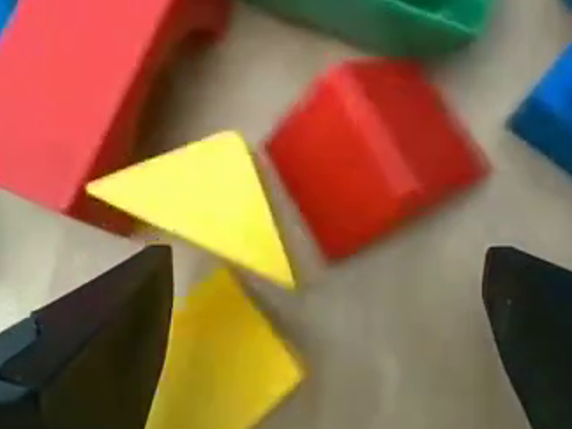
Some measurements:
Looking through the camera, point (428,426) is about 12 cm away.
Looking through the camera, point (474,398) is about 12 cm away.
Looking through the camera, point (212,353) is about 11 cm away.
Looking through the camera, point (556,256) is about 12 cm away.
